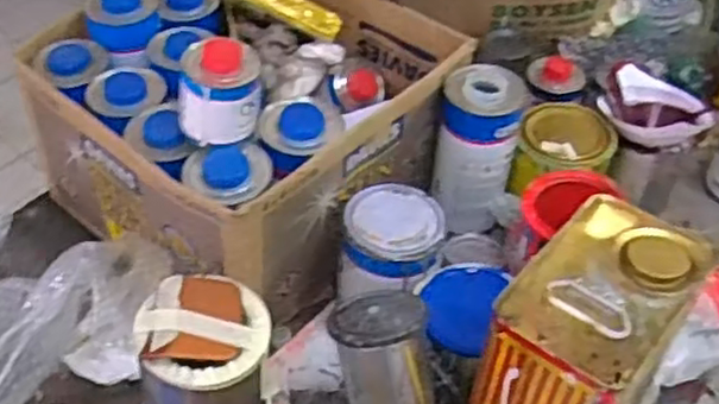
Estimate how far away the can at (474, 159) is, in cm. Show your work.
Edges: (493, 65), (450, 233)
True size ~ 19.5 cm
Apparent size = sqrt((493 - 450)**2 + (233 - 65)**2) = 173 px
Focal length ~ 830 px
Distance = focal length * true size / apparent size = 830 * 19.5 / 173 = 93.6 cm
